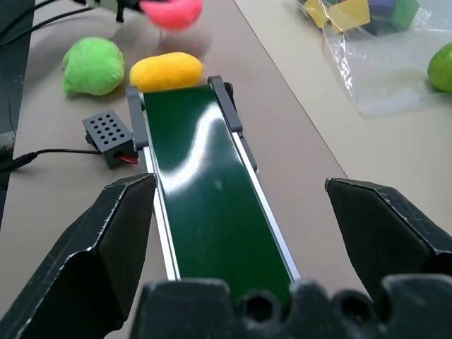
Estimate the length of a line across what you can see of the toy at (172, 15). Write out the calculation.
Actual size ≈ 7.1 cm
Opposite edges: (147, 15), (199, 15)
Size in the image = 199 − 147 = 52 px
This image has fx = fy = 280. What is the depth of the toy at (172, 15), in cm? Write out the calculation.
Depth = focal length × actual size / size in the image = 280 × 7.1 / 52 = 38.2 cm
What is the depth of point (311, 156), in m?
0.346
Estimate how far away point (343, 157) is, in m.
0.347
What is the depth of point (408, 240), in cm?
6.3
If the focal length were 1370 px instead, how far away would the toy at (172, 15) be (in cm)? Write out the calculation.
Depth = focal length × actual size / size in the image = 1370 × 7.1 / 52 = 187.1 cm
